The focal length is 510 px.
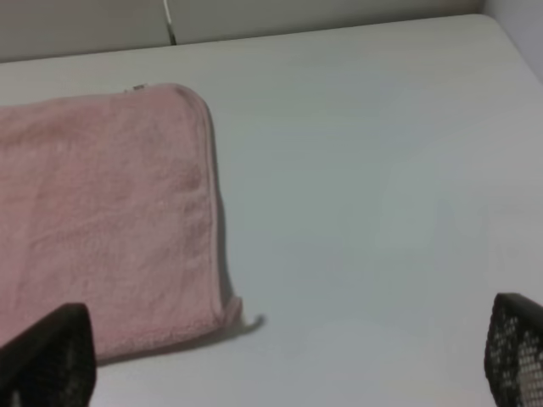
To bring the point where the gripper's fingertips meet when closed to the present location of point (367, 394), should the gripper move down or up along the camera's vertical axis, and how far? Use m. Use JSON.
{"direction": "down", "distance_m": 0.099}

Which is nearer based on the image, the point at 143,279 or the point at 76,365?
the point at 76,365

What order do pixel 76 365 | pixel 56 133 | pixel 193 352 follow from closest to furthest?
1. pixel 76 365
2. pixel 193 352
3. pixel 56 133

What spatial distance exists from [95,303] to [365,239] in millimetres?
227

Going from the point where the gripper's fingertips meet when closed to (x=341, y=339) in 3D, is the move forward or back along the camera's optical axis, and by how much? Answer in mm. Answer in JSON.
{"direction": "forward", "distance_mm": 264}

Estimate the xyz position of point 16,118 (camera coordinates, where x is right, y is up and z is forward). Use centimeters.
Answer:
(-26.7, 9.4, 54.5)

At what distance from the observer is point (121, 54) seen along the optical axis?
0.625m

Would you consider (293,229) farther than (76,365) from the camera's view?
Yes

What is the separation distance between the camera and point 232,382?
371 mm

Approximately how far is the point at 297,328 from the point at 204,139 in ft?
0.729

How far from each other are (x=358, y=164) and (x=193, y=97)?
0.195 metres

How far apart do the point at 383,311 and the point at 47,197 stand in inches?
12.44

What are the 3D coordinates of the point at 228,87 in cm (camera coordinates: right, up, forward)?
(-4.6, 13.5, 57.7)

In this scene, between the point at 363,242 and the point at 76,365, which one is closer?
the point at 76,365

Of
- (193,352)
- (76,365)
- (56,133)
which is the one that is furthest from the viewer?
(56,133)

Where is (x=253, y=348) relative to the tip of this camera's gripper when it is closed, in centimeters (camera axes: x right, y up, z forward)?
(-1.7, -7.5, 26.5)

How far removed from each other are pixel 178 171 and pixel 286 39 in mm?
247

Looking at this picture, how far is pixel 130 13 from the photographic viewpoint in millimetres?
595

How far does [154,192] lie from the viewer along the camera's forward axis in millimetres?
470

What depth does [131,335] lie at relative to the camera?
38.7 cm

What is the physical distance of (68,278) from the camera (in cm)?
42.0

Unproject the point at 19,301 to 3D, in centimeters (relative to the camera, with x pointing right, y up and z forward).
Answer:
(-19.9, -7.5, 41.0)

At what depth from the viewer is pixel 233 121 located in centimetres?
54.2

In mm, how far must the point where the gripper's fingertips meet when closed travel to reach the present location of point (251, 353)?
275

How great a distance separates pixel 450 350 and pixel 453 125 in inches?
9.48

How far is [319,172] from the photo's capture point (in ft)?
1.607

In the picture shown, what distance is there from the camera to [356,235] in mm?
441
